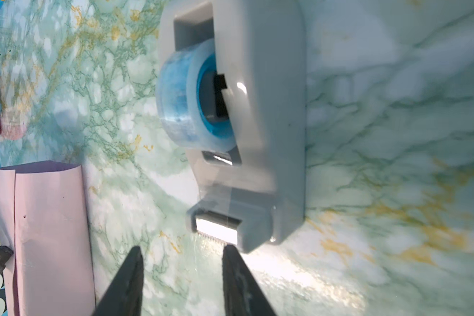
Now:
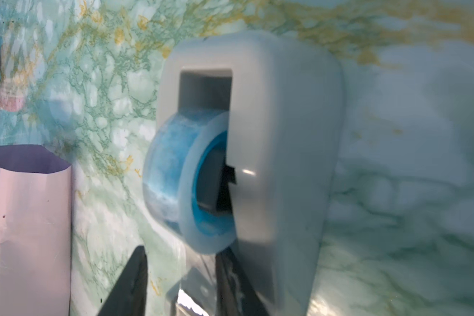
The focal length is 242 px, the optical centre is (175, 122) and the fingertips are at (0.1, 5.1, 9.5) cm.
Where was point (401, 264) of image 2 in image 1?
[366, 138]
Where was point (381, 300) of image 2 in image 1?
[357, 174]
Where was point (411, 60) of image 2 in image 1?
out of view
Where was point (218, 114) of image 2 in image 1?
[206, 40]
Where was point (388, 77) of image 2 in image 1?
out of view
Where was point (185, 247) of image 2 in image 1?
[199, 174]
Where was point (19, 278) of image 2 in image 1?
[45, 274]
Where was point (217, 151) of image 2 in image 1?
[209, 73]
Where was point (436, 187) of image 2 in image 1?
[378, 69]
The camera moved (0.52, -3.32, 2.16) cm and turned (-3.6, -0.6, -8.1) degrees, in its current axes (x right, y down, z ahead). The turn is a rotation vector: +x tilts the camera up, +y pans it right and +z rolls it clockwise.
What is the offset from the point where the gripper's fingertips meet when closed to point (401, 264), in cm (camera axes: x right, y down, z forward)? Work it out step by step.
In image 1: (366, 138)
Lens distortion: small
Corrected for the turn = (366, 138) rotated by (3.6, 0.6, 8.1) degrees = (366, 150)
Disparity in y = 150 − 264 = -114 px
Pixels from centre = 150 − 122 = 28 px
Depth = (focal length × move down − pixels from centre × move ahead) ÷ disparity = (242 × (-3.32) − 28 × 2.16) ÷ (-114) = (-803.44 − 60.48) ÷ (-114) = -863.92 ÷ (-114) = 7.6 cm
Right of the camera ≈ 7.1 cm
Down from the camera ≈ 4.2 cm
Offset = (right, down, depth) − fingertips = (7.1, 4.2, 7.6) − (0.1, 5.1, 9.5) = (7.0, -0.9, -1.9) cm
If I closed now, would that point be between the fingertips? no
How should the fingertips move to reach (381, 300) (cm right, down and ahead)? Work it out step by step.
In image 1: (357, 174)
Lens distortion: small
Corrected for the turn = (357, 174) rotated by (3.6, 0.6, 8.1) degrees = (350, 184)
Disparity in y = 184 − 300 = -116 px
Pixels from centre = 184 − 122 = 62 px
Depth = (focal length × move down − pixels from centre × move ahead) ÷ disparity = (242 × (-3.32) − 62 × 2.16) ÷ (-116) = (-803.44 − 133.92) ÷ (-116) = -937.36 ÷ (-116) = 8.1 cm
Right of the camera ≈ 6.9 cm
Down from the camera ≈ 5.6 cm
Offset = (right, down, depth) − fingertips = (6.9, 5.6, 8.1) − (0.1, 5.1, 9.5) = (6.8, 0.5, -1.4) cm
If I closed now, would that point be between the fingertips? no
